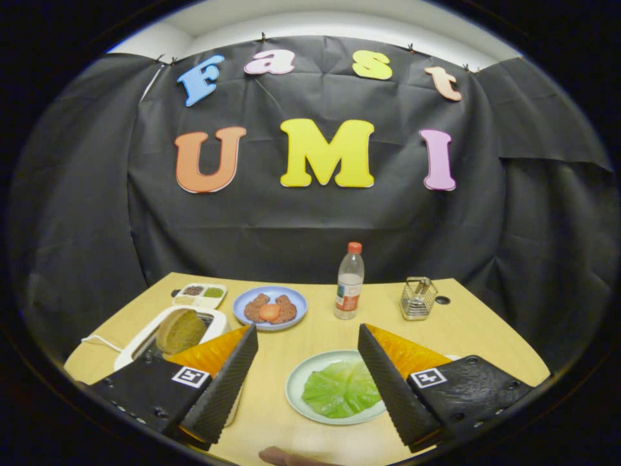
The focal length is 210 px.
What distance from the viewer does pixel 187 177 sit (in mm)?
727

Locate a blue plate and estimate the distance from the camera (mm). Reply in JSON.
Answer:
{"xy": [271, 294], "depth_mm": 603}

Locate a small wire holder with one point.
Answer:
(417, 298)

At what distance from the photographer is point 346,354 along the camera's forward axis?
33.8 cm

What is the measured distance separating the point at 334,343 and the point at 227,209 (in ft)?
2.16

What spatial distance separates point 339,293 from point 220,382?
1.496 ft

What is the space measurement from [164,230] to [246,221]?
0.38 meters

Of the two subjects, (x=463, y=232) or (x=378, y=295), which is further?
(x=463, y=232)

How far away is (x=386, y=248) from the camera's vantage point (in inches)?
32.66

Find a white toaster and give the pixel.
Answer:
(150, 331)

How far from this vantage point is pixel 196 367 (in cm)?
7.0

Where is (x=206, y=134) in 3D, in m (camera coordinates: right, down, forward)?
(-0.442, -0.478, 0.708)

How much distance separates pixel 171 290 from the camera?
57.2cm

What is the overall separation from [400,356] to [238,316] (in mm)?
474

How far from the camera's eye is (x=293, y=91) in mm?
676

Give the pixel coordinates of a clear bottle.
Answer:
(349, 281)

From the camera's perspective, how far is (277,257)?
0.82 metres

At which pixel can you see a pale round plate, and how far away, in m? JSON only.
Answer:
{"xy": [296, 382], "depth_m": 0.272}

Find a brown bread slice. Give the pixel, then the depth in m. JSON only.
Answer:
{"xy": [181, 330], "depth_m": 0.192}

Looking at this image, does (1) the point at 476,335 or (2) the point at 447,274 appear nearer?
(1) the point at 476,335

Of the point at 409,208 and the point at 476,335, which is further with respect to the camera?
the point at 409,208

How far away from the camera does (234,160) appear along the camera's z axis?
2.432 ft

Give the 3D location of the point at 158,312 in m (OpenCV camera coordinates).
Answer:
(-0.437, 0.254, 0.429)
